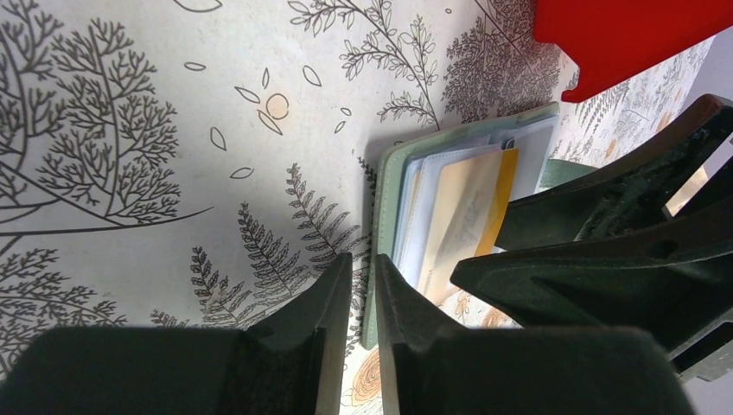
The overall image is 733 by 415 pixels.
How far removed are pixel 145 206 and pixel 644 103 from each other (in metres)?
0.506

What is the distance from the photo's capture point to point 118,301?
0.094 m

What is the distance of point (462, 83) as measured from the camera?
163 mm

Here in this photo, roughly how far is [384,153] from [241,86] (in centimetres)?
6.0

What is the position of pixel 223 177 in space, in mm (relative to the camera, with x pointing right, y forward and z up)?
(-40, 102, 9)

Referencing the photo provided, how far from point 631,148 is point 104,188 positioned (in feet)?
1.776

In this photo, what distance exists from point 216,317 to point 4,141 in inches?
2.76

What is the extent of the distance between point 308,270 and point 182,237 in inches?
1.95

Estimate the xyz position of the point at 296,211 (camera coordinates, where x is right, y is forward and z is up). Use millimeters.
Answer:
(-24, 124, 0)

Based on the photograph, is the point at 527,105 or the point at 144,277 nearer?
the point at 144,277

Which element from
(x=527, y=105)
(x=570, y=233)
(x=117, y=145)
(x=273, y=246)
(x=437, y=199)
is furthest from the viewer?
(x=527, y=105)

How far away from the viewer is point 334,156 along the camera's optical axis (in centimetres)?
12.7

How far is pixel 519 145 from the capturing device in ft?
0.657

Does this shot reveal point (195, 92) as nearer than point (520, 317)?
Yes

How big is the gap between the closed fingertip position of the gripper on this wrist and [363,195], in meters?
0.025

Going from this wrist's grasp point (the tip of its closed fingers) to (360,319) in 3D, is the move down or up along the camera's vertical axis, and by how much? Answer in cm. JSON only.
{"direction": "down", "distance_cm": 3.1}

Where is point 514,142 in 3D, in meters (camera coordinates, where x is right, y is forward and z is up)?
(0.077, 0.194, 0.036)

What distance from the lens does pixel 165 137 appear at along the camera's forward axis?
3.47 inches

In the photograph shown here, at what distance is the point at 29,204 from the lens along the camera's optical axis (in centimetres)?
7.5

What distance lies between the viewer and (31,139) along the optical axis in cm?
7.2

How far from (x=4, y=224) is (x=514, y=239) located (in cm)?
20.3

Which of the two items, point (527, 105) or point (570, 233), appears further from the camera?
point (527, 105)

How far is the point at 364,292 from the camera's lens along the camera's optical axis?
0.542 feet

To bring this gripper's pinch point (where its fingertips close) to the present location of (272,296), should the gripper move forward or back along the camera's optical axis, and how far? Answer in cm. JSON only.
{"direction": "back", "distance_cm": 1.8}

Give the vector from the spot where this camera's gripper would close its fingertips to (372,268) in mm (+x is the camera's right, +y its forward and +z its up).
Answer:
(4, 14, -6)

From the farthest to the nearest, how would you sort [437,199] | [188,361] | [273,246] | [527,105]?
[527,105] > [437,199] > [273,246] > [188,361]

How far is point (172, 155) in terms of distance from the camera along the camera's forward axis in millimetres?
91
